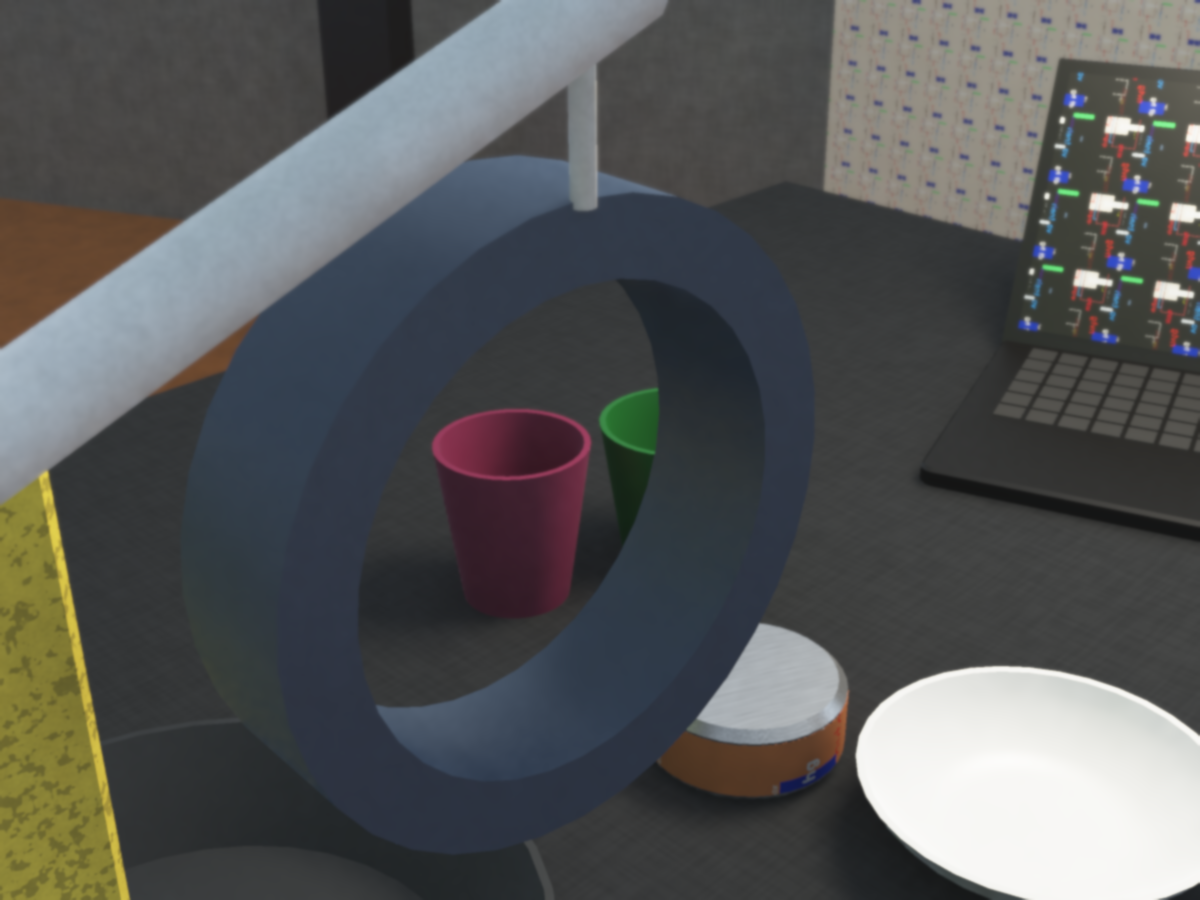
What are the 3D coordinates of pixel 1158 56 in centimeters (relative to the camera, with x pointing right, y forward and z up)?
(75.2, 204.8, 53.0)

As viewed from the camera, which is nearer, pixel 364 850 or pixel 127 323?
pixel 127 323

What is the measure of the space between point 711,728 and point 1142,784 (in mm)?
173

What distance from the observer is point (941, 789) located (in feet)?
2.013

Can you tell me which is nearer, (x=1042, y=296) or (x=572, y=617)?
(x=572, y=617)

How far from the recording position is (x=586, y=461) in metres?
0.717

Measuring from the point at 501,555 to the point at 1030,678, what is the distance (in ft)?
0.800

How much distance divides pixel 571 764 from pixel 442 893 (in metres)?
0.347

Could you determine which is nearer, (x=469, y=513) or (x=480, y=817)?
(x=480, y=817)

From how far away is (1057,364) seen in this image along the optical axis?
0.974m

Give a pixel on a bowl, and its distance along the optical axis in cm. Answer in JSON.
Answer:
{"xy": [1037, 785], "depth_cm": 61.6}

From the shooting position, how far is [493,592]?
729 millimetres

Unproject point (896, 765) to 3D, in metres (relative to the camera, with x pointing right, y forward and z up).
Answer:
(0.119, 0.609, -0.126)

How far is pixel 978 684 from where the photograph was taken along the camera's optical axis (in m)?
0.640

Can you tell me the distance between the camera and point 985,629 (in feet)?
2.380

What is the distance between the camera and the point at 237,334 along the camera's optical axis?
3539mm

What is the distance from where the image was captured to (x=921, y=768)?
617 millimetres

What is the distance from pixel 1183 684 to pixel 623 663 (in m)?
0.513
